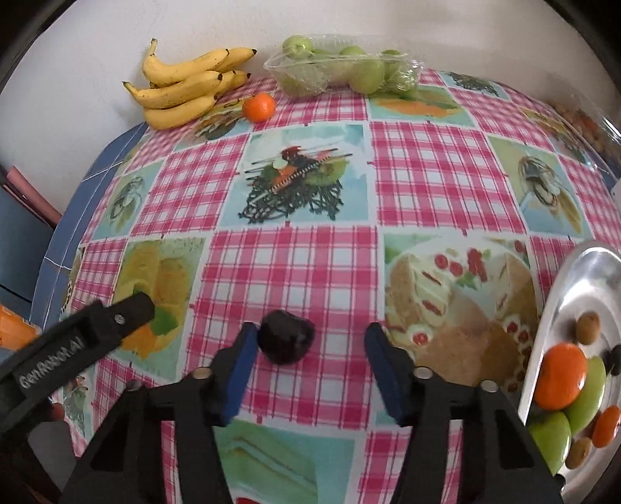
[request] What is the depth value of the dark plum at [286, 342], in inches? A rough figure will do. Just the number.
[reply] 4
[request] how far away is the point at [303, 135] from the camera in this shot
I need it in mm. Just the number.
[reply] 204
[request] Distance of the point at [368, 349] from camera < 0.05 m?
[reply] no
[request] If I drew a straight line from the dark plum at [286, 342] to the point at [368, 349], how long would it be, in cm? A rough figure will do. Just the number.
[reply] 4
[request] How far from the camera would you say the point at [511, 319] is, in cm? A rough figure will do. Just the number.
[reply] 11
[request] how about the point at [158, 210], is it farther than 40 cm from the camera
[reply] no
